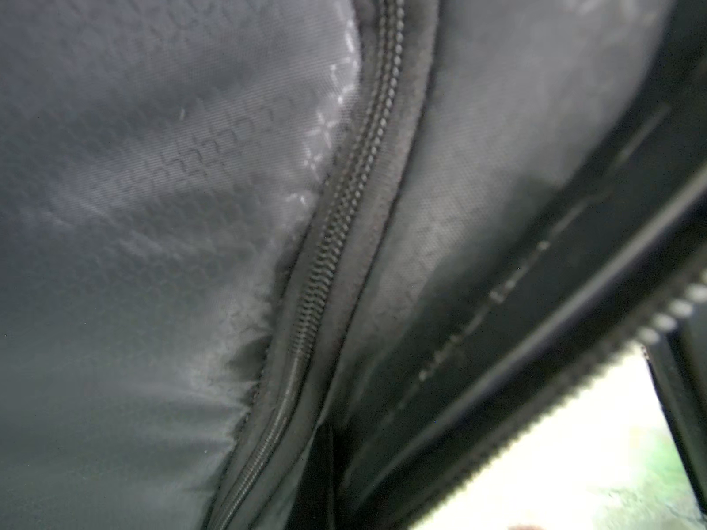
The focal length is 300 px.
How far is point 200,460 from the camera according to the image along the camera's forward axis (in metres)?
0.109

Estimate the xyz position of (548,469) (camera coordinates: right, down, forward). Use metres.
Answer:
(0.106, 0.104, 0.165)

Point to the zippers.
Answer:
(701, 280)

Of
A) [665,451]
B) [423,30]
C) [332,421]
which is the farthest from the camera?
[665,451]

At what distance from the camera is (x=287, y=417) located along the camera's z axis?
104 mm

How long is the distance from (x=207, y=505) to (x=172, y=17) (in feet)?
0.490

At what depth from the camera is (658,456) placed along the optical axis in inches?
6.12

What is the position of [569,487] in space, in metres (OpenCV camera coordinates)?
(0.119, 0.115, 0.167)

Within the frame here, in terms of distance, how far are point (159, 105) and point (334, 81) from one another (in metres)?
0.040

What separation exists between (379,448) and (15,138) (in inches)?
4.53

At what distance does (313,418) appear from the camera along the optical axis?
103 millimetres

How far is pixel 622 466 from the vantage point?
16.0 cm

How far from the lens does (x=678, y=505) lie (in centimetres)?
16.0

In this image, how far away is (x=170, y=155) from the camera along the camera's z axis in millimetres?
68

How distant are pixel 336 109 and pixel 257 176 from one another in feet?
0.076

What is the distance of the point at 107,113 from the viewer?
0.217 feet

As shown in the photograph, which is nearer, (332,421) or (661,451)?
(332,421)

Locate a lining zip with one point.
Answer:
(326, 257)
